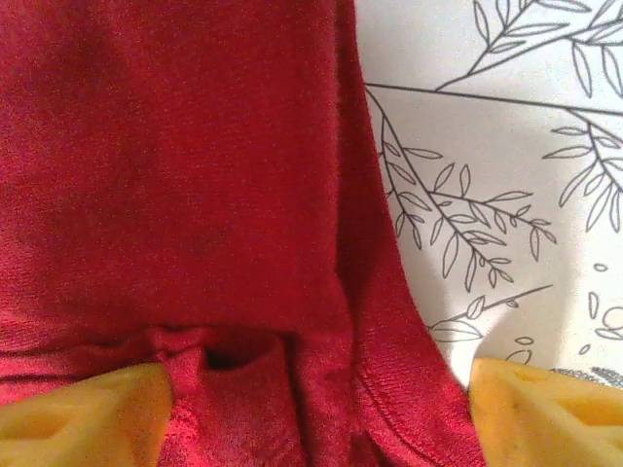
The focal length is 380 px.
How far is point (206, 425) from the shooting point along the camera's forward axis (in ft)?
0.282

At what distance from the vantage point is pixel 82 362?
85 mm

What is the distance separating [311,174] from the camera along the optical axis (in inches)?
2.89

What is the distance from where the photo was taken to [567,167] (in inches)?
2.89

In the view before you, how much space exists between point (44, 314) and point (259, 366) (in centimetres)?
4.7

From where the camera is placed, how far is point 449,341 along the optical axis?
89 mm

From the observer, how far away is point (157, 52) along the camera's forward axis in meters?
0.067

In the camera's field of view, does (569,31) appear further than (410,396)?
No

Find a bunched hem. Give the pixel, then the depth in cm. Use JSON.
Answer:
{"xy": [390, 389], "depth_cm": 8.7}

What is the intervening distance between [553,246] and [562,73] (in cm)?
3.4

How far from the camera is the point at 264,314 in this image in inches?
3.24

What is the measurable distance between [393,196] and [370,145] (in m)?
0.012

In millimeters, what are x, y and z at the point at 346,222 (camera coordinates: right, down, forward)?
(6, -2, 78)

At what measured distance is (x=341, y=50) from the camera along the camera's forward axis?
69 mm

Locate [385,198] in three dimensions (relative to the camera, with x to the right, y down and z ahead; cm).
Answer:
(1.5, -0.7, 7.8)

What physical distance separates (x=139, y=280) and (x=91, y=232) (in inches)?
0.54

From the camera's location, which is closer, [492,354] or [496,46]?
[496,46]
